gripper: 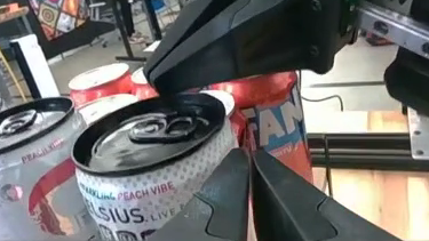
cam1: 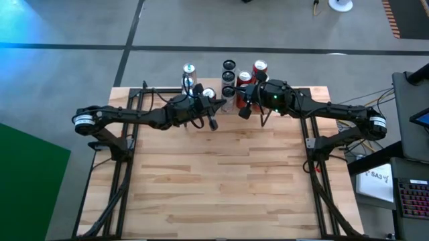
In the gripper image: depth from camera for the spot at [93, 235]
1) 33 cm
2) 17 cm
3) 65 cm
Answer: 2)
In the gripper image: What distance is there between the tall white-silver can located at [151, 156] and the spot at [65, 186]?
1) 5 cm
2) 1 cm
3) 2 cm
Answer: 1)
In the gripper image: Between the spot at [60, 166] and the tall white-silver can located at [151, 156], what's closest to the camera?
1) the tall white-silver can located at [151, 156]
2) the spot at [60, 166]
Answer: 1)
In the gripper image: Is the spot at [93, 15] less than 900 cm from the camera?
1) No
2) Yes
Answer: 2)
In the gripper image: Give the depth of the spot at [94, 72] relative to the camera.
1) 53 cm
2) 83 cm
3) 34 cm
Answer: 3)
